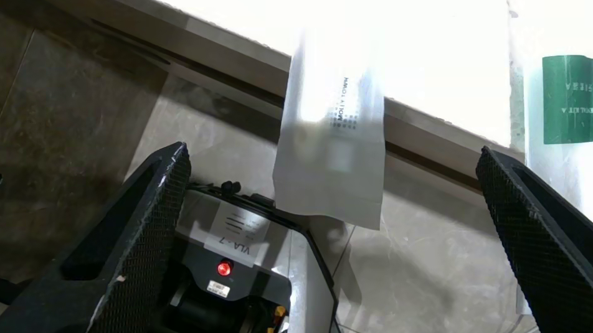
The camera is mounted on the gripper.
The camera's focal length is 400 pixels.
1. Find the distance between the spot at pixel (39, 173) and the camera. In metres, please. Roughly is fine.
Roughly 0.72 metres
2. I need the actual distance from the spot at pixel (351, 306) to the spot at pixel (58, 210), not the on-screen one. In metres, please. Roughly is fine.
Roughly 0.69 metres
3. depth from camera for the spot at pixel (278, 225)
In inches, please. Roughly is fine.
Roughly 31 inches
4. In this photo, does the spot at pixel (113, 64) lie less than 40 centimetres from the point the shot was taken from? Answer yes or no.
No
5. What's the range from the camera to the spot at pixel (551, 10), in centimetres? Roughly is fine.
Roughly 13 centimetres
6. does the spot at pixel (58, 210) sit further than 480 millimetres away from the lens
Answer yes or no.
Yes
